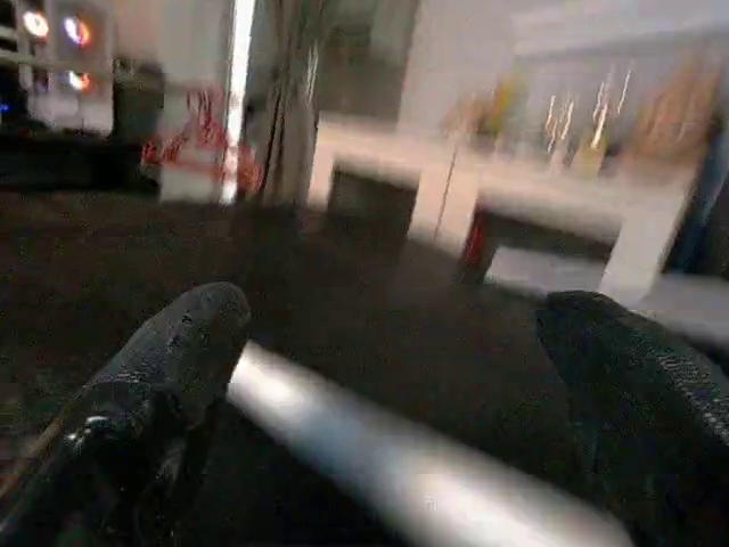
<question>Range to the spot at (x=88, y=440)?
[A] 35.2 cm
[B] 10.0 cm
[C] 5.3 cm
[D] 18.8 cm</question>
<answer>C</answer>
